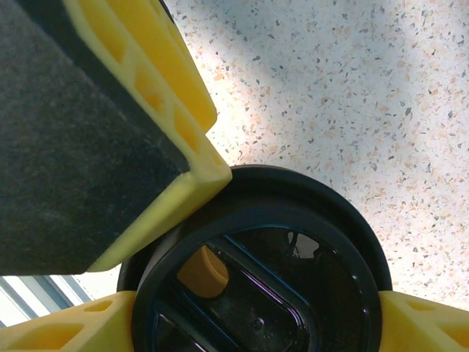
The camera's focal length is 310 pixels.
<question>Needed: the hand-frame displacement taking the fingertips to the lid at (315,236). Use inches. Return JSON. Use signs: + is right and up and forward.</question>
<answer>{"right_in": 0.6, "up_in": 1.0, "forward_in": 0.0}</answer>
